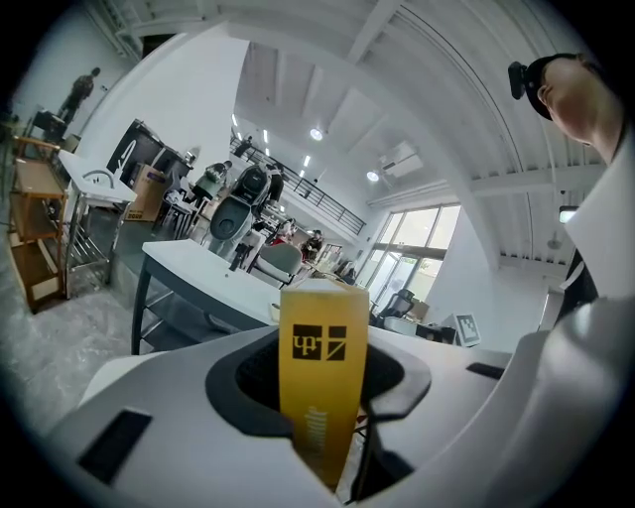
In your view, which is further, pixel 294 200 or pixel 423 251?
pixel 294 200

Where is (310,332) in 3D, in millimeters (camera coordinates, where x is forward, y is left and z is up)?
(74, 3, -44)

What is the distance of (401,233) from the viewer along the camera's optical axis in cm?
522.7

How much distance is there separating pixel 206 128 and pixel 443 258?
6.33 metres

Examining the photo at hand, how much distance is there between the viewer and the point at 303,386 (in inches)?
2.69

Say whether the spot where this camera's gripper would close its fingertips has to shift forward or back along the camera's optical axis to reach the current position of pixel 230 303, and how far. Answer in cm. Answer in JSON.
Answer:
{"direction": "forward", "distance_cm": 49.0}

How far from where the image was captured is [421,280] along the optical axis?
3717 mm

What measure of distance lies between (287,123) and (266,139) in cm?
129.3

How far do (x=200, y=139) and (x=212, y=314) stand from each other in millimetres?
3565

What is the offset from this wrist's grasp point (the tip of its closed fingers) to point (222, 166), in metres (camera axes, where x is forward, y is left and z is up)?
(2.367, 1.874, 1.752)

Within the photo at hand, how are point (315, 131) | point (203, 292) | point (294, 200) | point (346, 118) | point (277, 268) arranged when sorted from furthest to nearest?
point (294, 200) > point (315, 131) > point (346, 118) > point (277, 268) > point (203, 292)

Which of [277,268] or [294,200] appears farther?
[294,200]

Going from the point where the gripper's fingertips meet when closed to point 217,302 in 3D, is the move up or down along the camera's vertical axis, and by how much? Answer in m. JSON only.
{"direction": "down", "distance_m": 0.177}

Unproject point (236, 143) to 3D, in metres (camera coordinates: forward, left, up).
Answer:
(4.976, 3.284, 4.452)

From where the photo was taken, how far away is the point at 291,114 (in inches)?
147.70

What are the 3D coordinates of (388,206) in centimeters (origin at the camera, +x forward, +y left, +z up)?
(617.2, -320.5, 197.7)

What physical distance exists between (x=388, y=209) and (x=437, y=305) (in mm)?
4649

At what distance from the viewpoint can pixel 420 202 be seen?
15.505 feet

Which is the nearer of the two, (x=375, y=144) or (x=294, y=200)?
(x=375, y=144)

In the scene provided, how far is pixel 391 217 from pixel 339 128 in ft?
13.58

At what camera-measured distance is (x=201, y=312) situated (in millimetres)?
819

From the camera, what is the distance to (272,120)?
13.478 ft

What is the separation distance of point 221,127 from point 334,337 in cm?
434.6

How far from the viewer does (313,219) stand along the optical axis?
6.38 metres

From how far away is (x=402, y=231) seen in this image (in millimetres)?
5234

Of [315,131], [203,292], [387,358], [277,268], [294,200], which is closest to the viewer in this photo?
[387,358]

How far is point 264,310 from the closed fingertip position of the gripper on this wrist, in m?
0.68
